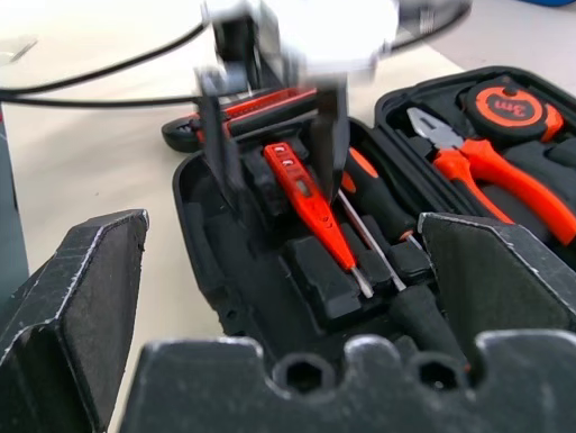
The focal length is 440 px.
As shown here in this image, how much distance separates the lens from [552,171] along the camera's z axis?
0.929 feet

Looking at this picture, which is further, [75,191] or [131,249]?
[75,191]

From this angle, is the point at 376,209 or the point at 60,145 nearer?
the point at 376,209

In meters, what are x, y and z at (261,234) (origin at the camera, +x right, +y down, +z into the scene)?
(-0.017, 0.011, 0.276)

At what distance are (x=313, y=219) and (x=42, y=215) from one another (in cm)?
18.6

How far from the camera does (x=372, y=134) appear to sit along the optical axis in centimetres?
30.2

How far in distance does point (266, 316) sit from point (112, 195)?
14.7cm

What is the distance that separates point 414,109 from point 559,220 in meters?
0.12

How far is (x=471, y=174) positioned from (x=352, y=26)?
0.567 ft

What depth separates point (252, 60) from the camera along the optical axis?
0.23 metres

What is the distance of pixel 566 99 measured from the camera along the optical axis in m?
0.32

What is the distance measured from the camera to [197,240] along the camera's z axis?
247 mm

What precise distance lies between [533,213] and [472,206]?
0.04 meters

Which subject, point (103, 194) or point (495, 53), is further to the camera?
point (495, 53)

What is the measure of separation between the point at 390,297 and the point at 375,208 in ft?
0.19

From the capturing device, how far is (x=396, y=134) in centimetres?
30.1

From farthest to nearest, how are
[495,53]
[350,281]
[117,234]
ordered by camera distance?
[495,53] → [350,281] → [117,234]

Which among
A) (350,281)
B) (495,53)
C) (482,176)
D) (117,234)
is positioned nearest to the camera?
(117,234)

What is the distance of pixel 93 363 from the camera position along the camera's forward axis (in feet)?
0.21

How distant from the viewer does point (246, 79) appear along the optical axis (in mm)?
227

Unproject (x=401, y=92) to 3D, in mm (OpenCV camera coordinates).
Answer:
(83, -91, 334)

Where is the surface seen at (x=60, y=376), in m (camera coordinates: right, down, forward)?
(-0.031, 0.022, 0.058)

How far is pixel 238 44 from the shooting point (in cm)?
21.6
